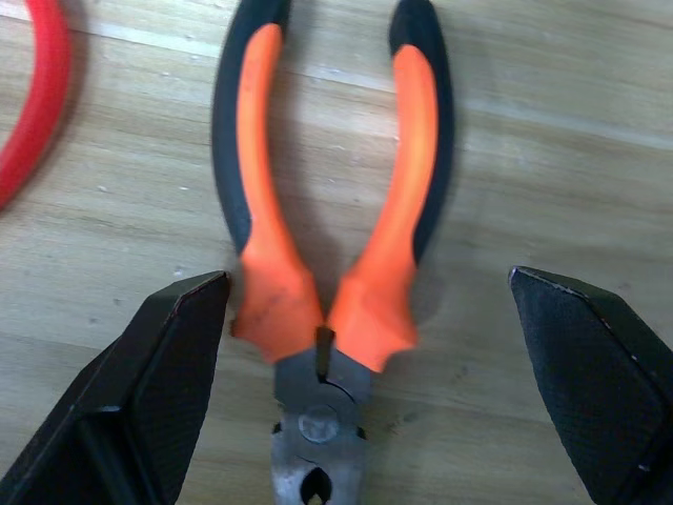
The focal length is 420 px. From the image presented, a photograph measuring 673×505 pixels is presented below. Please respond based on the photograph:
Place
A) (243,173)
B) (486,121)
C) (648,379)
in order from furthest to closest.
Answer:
(486,121) → (243,173) → (648,379)

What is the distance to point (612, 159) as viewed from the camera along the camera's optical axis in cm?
11.7

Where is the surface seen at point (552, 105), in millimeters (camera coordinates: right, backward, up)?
(63, -117, 41)

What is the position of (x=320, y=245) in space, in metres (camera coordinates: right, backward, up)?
(-0.003, -0.109, 0.001)

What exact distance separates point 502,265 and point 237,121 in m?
0.078

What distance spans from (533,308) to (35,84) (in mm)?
129

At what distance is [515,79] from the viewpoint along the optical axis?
116 mm

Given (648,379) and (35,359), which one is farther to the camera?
(35,359)

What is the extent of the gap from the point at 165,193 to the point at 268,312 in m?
0.043

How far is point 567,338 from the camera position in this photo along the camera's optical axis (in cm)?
7.9

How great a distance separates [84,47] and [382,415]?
0.125 m

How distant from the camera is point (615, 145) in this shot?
118 millimetres

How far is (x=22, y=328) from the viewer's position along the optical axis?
103 mm

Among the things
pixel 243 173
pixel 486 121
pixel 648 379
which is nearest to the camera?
pixel 648 379

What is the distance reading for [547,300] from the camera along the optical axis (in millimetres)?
86

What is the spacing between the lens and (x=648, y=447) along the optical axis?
0.202ft

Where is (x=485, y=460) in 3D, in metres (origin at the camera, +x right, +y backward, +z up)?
(0.041, -0.110, -0.057)

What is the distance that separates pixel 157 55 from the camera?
0.355ft

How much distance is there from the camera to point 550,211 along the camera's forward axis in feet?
0.376

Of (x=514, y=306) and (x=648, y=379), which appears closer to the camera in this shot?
(x=648, y=379)

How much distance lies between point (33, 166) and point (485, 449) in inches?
5.48

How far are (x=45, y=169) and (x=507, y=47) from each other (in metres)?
0.129
